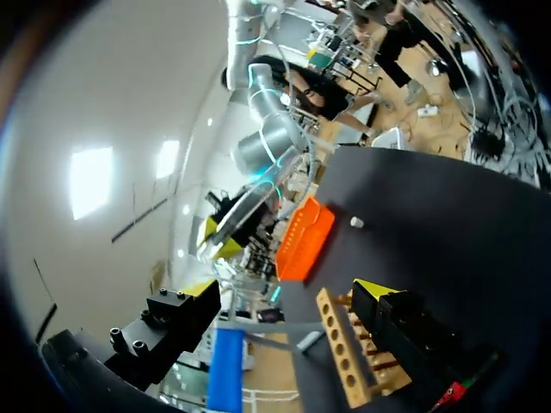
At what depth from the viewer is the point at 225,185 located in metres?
5.14

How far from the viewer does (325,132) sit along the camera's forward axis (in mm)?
3394

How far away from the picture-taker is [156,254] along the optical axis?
3.15 m

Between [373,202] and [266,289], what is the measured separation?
9.061 ft

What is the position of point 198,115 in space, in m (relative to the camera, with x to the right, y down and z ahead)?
(-1.793, -2.081, 3.095)

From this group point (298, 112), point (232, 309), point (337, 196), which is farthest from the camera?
point (298, 112)

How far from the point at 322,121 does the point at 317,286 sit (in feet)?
13.86

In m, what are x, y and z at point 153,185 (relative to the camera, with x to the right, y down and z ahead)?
(-2.193, -0.504, 2.467)

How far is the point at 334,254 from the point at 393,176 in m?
0.27

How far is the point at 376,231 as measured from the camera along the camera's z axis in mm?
365

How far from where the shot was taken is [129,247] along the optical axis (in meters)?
2.04

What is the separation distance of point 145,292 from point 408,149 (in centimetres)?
464.4

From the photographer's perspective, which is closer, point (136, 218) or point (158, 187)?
point (136, 218)

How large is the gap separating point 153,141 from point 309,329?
289.0 centimetres

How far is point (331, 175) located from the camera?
67.9 cm

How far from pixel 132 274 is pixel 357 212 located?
3.41 meters

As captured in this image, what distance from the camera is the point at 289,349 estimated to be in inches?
17.23

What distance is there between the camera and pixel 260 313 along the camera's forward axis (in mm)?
1744

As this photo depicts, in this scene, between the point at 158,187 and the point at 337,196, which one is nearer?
the point at 337,196

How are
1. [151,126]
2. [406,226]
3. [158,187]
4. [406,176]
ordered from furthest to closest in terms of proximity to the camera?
[158,187], [151,126], [406,176], [406,226]

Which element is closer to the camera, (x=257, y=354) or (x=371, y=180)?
(x=371, y=180)

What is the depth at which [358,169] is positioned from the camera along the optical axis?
507 mm

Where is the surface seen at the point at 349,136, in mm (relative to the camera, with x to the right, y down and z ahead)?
(842, -1018, 2094)
